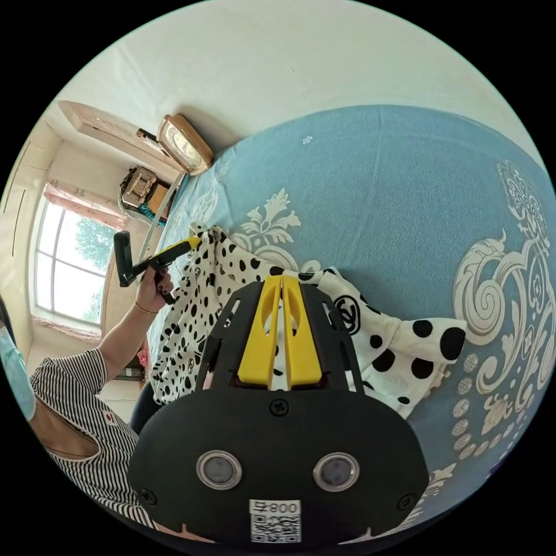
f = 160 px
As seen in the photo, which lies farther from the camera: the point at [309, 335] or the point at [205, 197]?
point at [205, 197]

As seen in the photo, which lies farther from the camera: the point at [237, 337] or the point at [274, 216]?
point at [274, 216]

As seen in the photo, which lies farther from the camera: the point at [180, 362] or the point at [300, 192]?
point at [180, 362]

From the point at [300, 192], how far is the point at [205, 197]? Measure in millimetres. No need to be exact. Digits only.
459

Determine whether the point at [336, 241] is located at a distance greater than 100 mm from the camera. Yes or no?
yes

